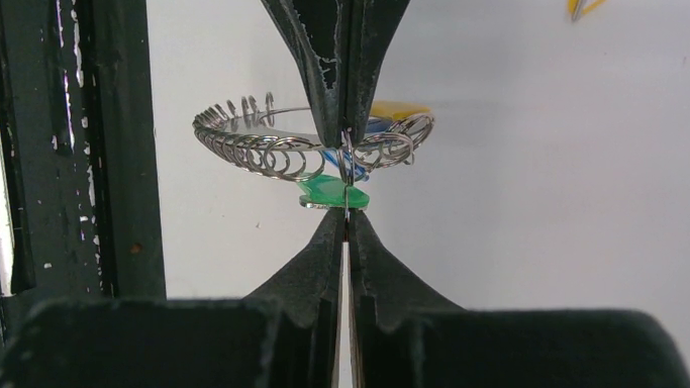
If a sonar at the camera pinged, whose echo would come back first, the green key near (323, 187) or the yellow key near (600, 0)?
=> The green key
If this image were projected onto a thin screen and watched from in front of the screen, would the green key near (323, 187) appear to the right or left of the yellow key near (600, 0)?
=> Left
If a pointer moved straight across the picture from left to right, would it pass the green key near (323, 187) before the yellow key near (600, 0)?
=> Yes
